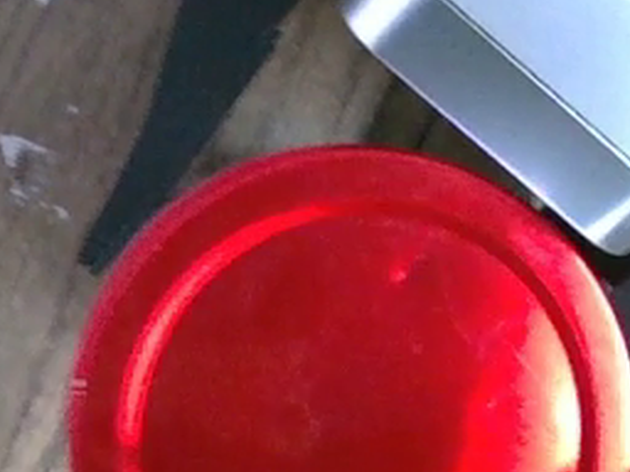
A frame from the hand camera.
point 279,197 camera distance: 104 mm
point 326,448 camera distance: 106 mm
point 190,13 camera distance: 159 mm
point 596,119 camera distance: 98 mm
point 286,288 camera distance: 105 mm
